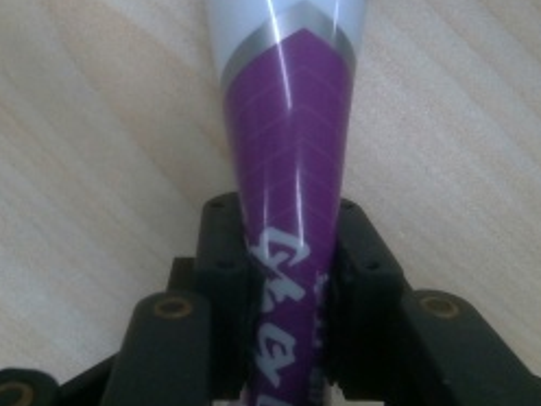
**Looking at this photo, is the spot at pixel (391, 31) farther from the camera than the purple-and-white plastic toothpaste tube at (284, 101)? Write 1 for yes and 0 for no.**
1

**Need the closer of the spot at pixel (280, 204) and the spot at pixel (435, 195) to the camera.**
the spot at pixel (280, 204)

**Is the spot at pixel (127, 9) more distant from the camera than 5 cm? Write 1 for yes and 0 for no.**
1

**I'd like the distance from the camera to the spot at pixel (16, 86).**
10.2 cm

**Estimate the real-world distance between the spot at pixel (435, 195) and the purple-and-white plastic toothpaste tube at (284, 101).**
5.9 cm

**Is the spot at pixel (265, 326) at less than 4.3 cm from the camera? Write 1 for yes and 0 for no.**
0

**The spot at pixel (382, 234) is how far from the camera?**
11.8 cm

